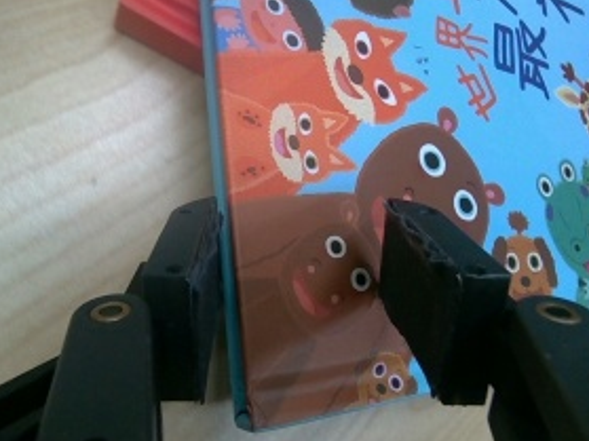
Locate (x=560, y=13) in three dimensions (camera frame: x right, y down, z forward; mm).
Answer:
(99, -77, 180)

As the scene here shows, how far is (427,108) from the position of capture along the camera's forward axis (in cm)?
12.9

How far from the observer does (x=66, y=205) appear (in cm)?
10.0

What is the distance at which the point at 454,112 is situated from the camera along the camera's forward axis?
0.14m

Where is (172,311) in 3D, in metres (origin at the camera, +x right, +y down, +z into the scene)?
(-0.019, 0.014, 0.069)

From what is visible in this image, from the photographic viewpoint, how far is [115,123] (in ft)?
0.36

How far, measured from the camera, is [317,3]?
4.49 inches

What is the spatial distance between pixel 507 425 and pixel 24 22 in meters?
0.13

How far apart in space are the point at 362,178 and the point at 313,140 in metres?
0.01

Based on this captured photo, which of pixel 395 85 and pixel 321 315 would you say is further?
pixel 395 85

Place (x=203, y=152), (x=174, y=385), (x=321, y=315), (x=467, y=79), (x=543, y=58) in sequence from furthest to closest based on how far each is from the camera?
(x=543, y=58)
(x=467, y=79)
(x=203, y=152)
(x=321, y=315)
(x=174, y=385)

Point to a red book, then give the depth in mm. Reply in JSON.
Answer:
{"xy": [163, 17], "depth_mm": 111}

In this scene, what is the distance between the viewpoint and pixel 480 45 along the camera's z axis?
15.0 centimetres

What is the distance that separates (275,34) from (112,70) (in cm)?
4.2

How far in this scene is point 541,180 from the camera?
6.02 inches

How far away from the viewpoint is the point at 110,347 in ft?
0.19

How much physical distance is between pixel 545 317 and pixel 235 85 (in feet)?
0.24

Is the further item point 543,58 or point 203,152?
point 543,58
